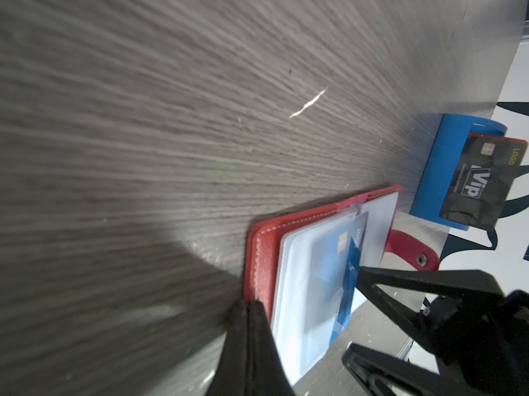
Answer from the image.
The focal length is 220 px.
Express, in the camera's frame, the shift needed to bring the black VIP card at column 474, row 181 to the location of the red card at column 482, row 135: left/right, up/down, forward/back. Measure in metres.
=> 0.005 right, 0.042 up and 0.003 back
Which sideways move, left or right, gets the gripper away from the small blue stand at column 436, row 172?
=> left
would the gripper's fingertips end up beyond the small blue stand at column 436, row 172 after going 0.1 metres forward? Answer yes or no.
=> No.
